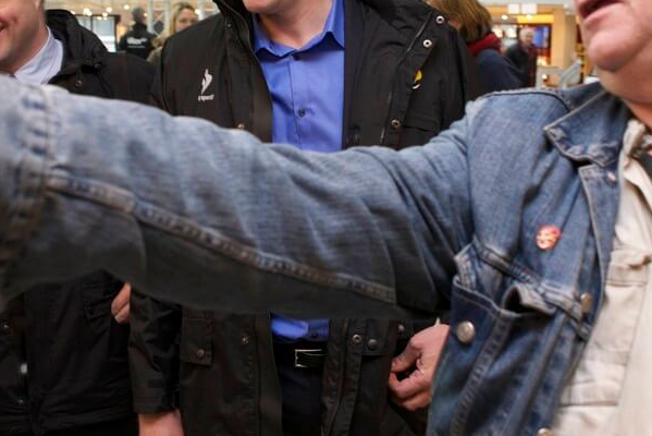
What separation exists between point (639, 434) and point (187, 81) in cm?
143

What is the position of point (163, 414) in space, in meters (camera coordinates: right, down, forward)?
(-0.41, 0.50, 2.21)

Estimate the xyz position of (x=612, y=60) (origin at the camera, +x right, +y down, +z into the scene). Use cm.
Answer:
(42, -23, 124)

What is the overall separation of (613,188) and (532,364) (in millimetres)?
279

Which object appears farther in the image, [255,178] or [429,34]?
[429,34]

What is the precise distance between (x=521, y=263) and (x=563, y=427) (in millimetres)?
232

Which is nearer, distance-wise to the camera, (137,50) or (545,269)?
(545,269)

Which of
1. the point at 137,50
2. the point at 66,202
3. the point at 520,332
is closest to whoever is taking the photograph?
the point at 66,202

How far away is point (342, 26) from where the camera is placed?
86.7 inches

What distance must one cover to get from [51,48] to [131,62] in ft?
0.73

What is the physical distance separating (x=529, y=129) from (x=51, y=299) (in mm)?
1473

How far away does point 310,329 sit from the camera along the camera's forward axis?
208 cm

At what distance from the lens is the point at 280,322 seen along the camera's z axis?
2.10m

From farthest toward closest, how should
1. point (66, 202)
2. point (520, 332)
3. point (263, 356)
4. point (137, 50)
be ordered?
point (137, 50)
point (263, 356)
point (520, 332)
point (66, 202)

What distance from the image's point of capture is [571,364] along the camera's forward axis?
118 cm

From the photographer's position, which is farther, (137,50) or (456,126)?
(137,50)

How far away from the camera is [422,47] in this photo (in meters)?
2.12

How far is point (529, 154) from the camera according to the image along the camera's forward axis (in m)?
1.27

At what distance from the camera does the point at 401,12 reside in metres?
2.20

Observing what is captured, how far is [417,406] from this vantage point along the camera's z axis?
6.84 feet

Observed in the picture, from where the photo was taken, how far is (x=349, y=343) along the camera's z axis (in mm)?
2038

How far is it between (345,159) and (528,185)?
10.7 inches

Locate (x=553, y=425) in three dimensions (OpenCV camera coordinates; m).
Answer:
(0.31, 0.29, 1.20)
